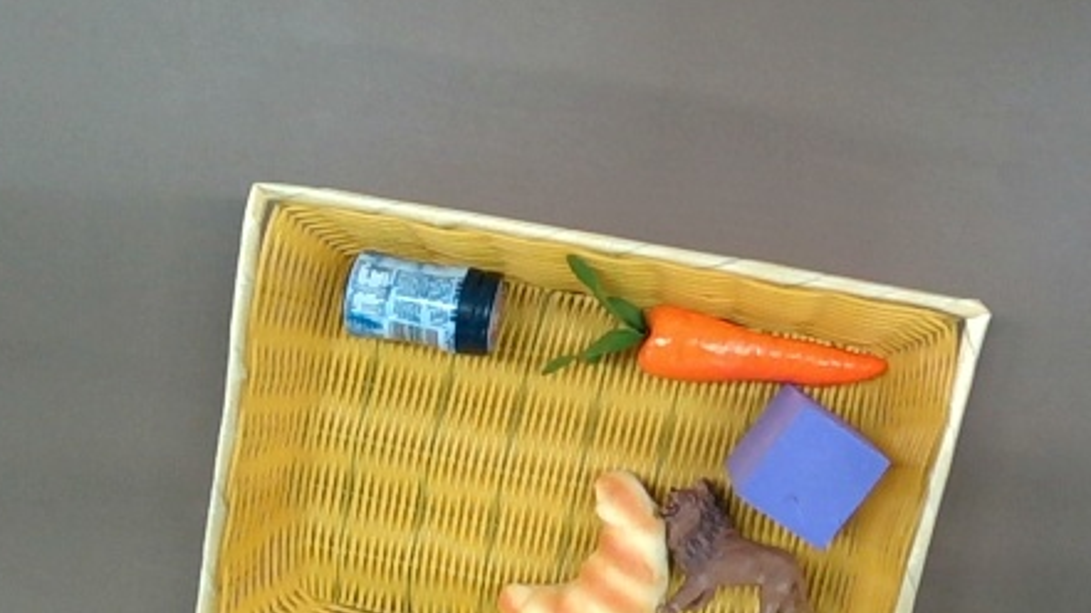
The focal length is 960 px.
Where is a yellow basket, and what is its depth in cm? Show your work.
Position in the image: (397, 480)
Edges: (222, 439), (922, 560)
Span in the image = √((922 − 222)² + (560 − 439)²) = 710 px
Actual span ≈ 38.2 cm
Distance from the camera = focal length × actual span / span in the image = 960 × 38.2 / 710 = 51.7 cm
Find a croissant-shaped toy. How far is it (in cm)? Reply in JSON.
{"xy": [590, 611], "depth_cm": 54.6}
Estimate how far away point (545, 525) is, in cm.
57.8
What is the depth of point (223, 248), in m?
0.560
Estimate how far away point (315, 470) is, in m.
0.572
